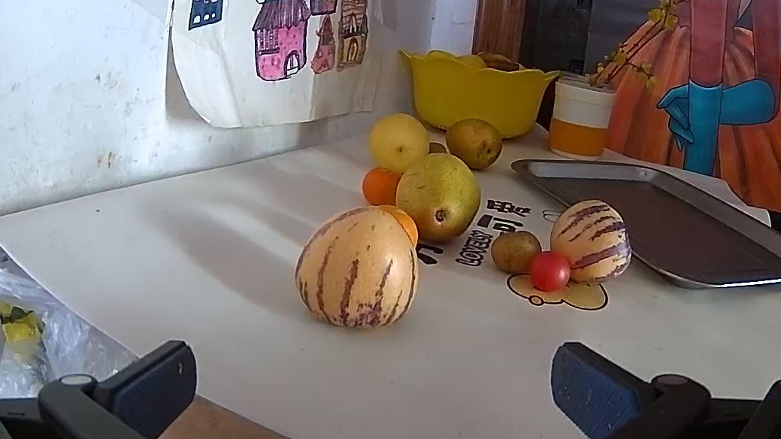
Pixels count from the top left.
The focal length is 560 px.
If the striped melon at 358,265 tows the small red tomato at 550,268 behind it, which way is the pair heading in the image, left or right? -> left
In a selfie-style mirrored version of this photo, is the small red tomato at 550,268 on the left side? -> yes
